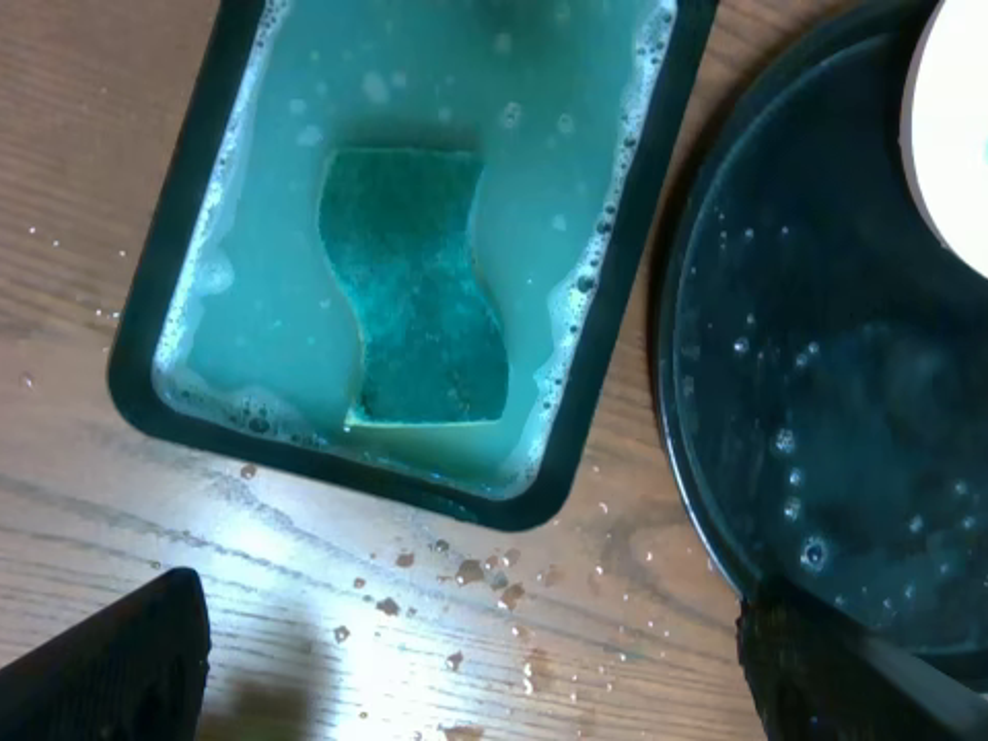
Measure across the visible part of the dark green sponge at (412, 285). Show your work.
Physical span ~ 12.3 cm
Edges: (395, 149), (430, 422)
Apparent span = sqrt((430 - 395)**2 + (422 - 149)**2) = 275 px
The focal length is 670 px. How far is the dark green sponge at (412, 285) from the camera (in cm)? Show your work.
Distance from the camera = focal length * physical span / apparent span = 670 * 12.3 / 275 = 30.0 cm
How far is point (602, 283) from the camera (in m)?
0.32
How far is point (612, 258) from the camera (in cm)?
31.5
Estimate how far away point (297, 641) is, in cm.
30.6
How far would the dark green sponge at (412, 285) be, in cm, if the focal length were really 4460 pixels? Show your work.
Distance from the camera = focal length * physical span / apparent span = 4460 * 12.3 / 275 = 199.5 cm
